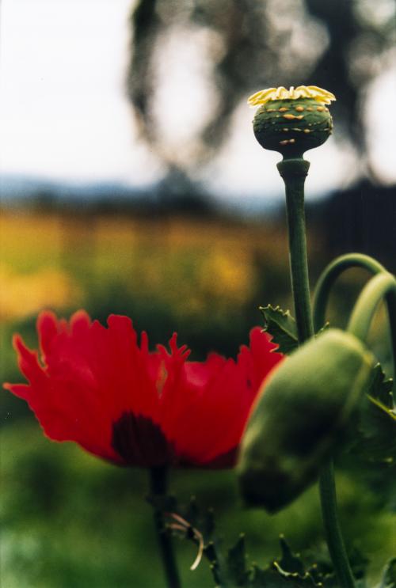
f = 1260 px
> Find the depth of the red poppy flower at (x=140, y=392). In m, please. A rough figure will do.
It's roughly 0.39 metres from the lens.
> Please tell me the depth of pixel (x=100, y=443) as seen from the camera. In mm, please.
Somewhere near 403 millimetres.
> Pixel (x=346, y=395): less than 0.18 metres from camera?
nope
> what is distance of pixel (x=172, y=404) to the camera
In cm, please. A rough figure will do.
Maybe 39 centimetres.
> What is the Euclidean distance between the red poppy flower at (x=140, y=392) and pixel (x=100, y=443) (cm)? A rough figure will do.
I'd say 3 centimetres.
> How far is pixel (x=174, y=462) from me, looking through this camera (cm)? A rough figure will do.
About 43 centimetres from the camera.
